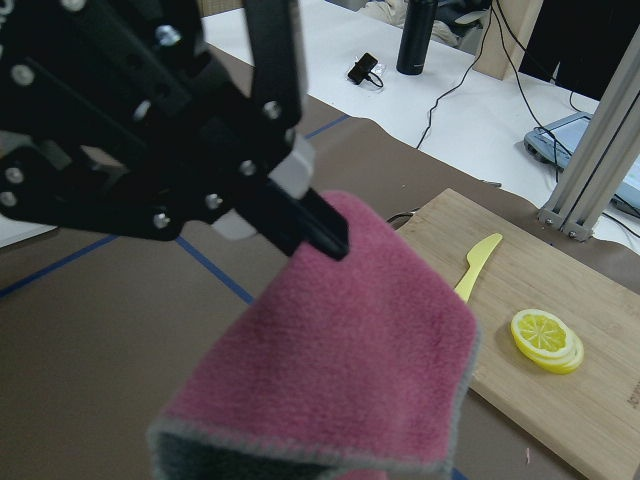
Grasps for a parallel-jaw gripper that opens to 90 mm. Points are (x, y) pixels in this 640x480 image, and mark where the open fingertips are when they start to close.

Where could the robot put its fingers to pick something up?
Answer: [[501, 320], [586, 372]]

